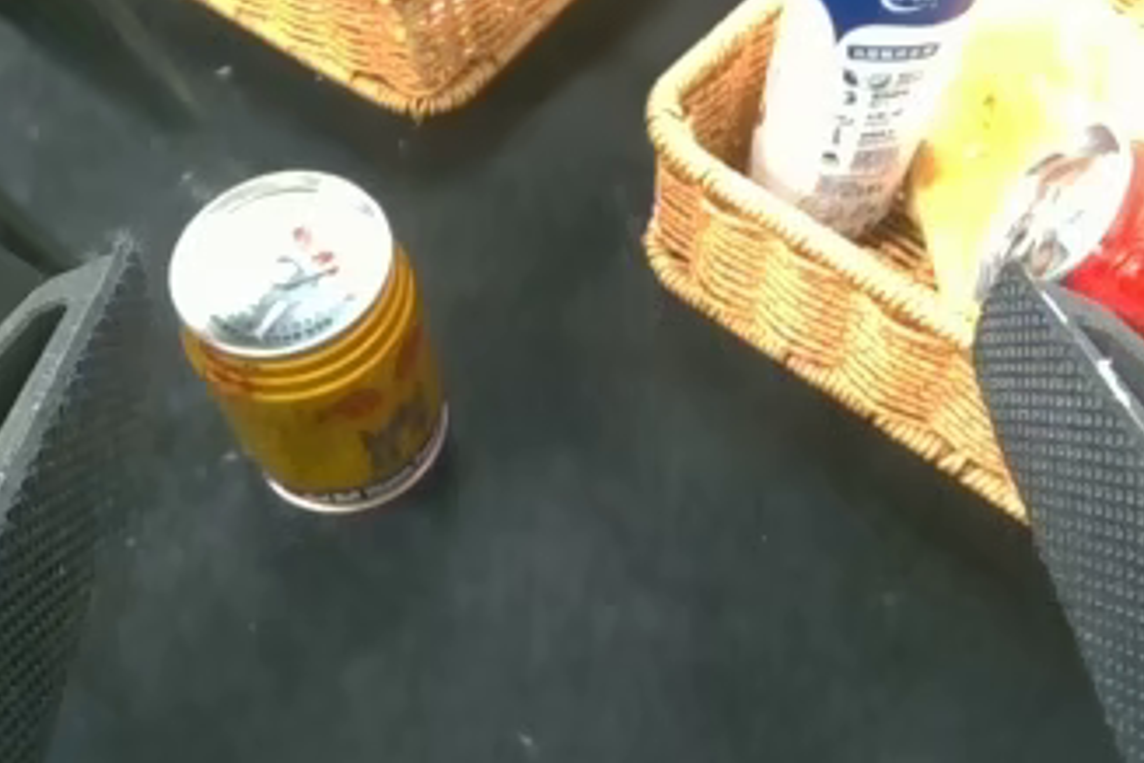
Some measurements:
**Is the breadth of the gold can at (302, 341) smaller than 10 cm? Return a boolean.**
True

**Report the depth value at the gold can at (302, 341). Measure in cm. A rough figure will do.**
Maybe 29 cm.

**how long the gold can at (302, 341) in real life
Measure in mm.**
Around 106 mm long.

